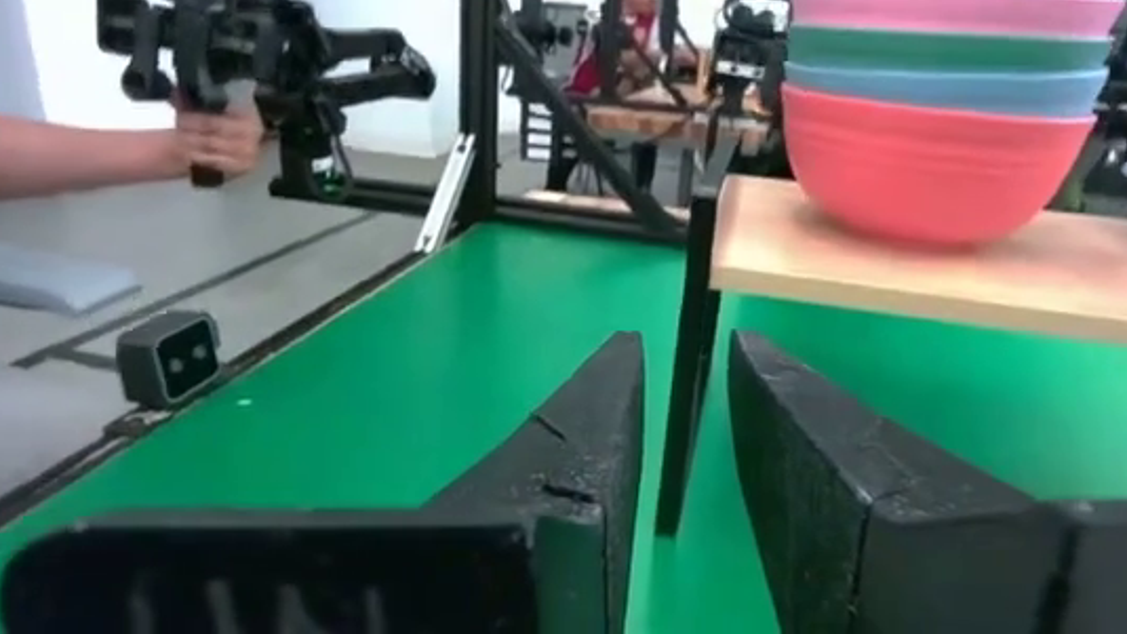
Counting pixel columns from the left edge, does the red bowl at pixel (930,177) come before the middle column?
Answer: No.
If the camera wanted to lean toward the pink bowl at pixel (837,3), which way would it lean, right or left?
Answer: Right.
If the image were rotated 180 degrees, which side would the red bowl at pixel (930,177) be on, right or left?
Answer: Left.
